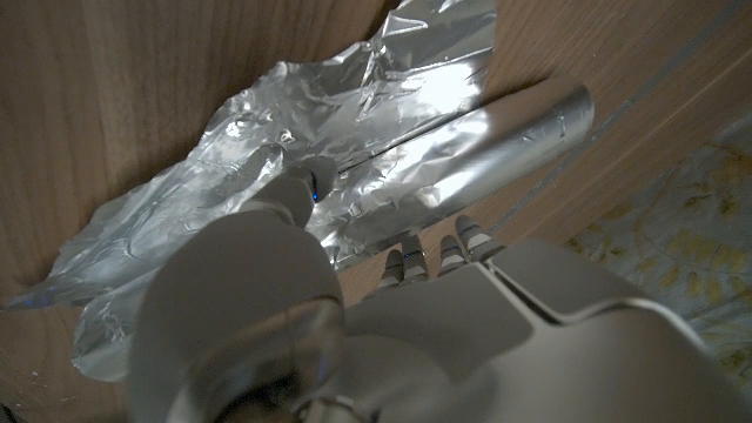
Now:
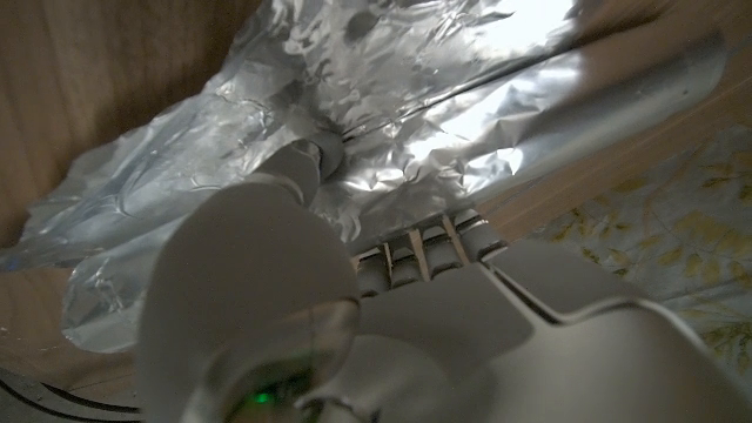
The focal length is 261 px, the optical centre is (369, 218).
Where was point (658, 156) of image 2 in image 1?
[635, 181]
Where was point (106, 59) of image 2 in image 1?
[134, 131]
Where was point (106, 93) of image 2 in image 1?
[132, 154]
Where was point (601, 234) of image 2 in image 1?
[598, 261]
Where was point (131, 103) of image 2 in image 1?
[149, 160]
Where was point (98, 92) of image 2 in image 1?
[127, 153]
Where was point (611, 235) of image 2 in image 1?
[609, 261]
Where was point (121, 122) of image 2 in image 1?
[141, 174]
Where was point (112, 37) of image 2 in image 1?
[139, 117]
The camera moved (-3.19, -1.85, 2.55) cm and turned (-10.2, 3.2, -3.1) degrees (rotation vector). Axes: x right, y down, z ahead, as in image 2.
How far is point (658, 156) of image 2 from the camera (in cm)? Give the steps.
Match in image 1: (635, 181)
Lens distortion: small
Corrected for the turn = (635, 181) rotated by (10.2, -3.2, 3.1) degrees = (618, 149)
Disparity in x = 618 − 658 = -40 px
Pixels from centre = 618 − 369 = 249 px
Depth = (focal length × move right − pixels from centre × move ahead) ÷ disparity = (261 × (-3.19) − 249 × 2.55) ÷ (-40) = (-832.59 − 634.95) ÷ (-40) = -1467.54 ÷ (-40) = 36.7 cm
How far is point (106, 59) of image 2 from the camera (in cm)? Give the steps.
Match in image 1: (134, 131)
Lens distortion: small, but non-square pixels can throw off triangulation
Depth by eye ≈ 8.6 cm
